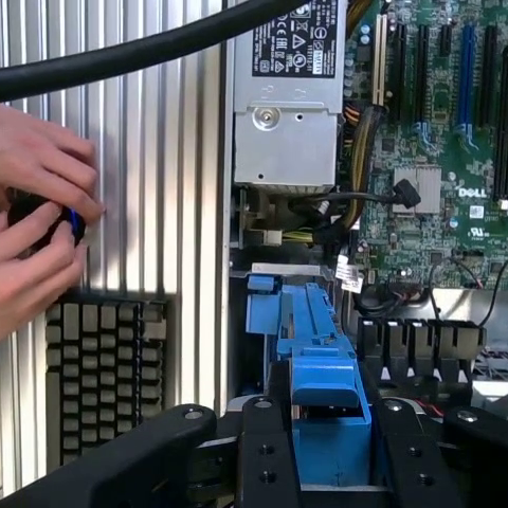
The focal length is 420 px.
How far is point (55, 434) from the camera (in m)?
0.426
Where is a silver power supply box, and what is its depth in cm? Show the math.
Pixel: (288, 60)
Edge pixels: (234, 93), (342, 98)
Size in pixels = sqrt((342 - 234)^2 + (98 - 93)^2) = 108 px
Physical size ≈ 6.5 cm
Depth = focal length * physical size / size in pixels = 420 * 6.5 / 108 = 25.3 cm
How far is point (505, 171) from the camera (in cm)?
39.5
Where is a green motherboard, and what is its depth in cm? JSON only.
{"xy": [478, 147], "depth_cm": 39.5}
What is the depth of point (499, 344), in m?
0.424
